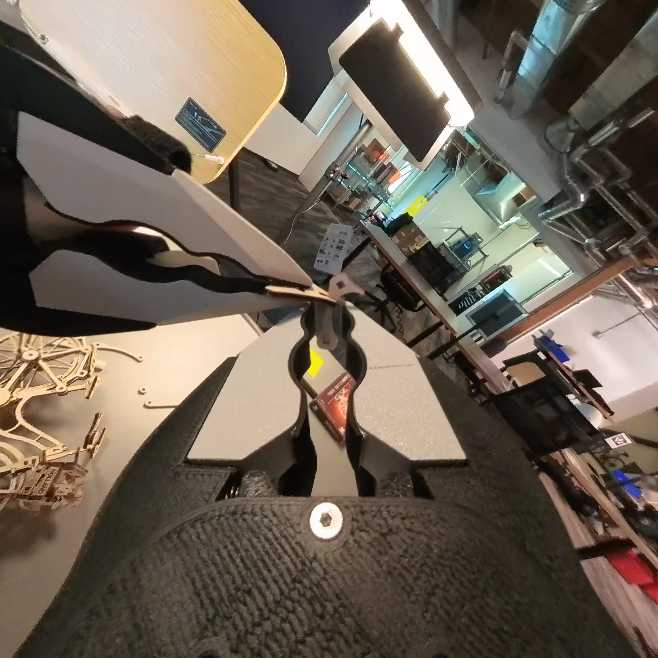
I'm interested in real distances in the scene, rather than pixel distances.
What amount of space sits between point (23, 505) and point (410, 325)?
4.25m

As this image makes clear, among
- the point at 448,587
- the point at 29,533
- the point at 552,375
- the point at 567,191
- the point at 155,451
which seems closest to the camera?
the point at 448,587

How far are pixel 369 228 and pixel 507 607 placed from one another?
2525 millimetres

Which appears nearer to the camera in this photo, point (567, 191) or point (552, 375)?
point (552, 375)

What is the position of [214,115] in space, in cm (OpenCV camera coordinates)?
(-17.2, -32.1, 41.5)

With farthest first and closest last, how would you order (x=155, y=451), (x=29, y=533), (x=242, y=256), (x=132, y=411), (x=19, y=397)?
1. (x=132, y=411)
2. (x=19, y=397)
3. (x=29, y=533)
4. (x=242, y=256)
5. (x=155, y=451)

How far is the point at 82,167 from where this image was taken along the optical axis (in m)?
0.09

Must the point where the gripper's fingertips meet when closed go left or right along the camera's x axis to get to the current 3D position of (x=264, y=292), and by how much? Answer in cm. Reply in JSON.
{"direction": "left", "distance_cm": 2.7}

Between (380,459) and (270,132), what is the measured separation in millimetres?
4768

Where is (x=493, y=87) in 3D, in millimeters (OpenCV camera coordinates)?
(2313, -3398, 3885)

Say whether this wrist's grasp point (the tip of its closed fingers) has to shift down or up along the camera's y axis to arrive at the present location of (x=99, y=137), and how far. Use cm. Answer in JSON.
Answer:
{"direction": "up", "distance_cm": 4.5}

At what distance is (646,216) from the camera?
3.70 m

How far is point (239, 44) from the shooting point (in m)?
0.39

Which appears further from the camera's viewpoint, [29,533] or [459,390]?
[29,533]

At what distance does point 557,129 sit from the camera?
3430mm

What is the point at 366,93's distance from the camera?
0.39 m

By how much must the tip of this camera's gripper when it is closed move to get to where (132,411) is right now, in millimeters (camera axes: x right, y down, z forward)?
(-232, 110, 172)

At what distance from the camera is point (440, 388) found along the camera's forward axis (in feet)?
0.27

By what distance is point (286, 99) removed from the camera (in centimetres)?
176.2

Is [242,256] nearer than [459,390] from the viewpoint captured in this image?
No

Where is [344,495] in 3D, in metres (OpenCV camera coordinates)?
(0.026, 0.279, 0.463)

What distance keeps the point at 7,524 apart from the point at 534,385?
215.6cm

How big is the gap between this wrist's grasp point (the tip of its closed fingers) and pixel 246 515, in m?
0.11

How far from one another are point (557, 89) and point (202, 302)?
5.37m

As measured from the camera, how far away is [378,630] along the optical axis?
0.127ft

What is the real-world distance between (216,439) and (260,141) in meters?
4.75

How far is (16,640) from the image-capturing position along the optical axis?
19.1 centimetres
